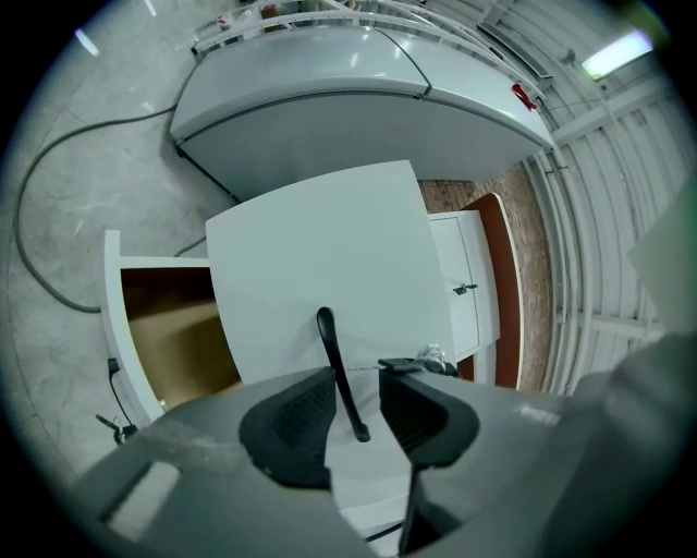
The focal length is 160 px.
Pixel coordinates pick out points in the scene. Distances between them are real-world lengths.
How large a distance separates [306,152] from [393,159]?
35.8 cm

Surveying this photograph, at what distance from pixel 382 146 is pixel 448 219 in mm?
407

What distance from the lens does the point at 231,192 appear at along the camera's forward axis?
0.51 meters

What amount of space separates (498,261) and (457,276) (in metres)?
0.12

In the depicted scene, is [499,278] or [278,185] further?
[278,185]

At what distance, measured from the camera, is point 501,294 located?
1.008ft

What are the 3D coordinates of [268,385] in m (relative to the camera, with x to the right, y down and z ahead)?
(-0.043, 0.052, 0.070)

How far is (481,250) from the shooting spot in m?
0.32

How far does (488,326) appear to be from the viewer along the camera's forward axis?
0.32 m

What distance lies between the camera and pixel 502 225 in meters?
0.27

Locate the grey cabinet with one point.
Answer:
[359, 109]

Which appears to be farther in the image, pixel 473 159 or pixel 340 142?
pixel 473 159

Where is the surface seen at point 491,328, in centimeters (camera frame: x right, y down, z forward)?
(33.0, 11.1, 31.8)

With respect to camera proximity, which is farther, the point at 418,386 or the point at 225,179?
the point at 225,179

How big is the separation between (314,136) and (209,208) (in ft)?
1.33

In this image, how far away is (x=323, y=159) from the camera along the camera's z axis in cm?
50.0

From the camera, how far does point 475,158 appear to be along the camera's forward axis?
0.58 m

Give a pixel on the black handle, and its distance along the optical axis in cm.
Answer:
(332,348), 11.1 cm

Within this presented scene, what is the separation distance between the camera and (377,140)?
1.458 feet
